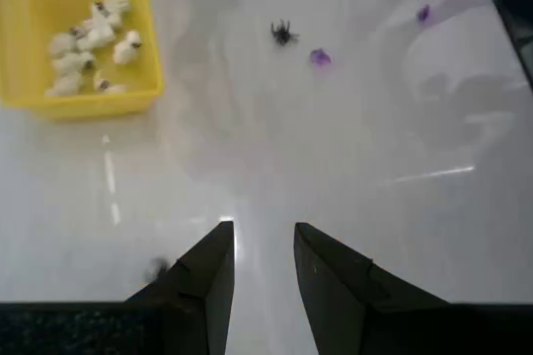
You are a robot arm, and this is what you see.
**Question:** In order to align with the yellow basket at column 27, row 21, should the arm translate left or right?
[A] left
[B] right
**Answer:** A

**Question:** Depth of the black spider at column 283, row 35 from the viewer?
[A] 188 mm
[B] 357 mm
**Answer:** B

**Question:** What lateral offset separates the black spider at column 283, row 35 from the gripper's fingertips?
[A] 42 mm to the right
[B] 42 mm to the left
**Answer:** A

**Question:** With 120 mm more along my pointing direction, would I still be short of the yellow basket at column 27, row 21?
[A] Yes
[B] No
**Answer:** A

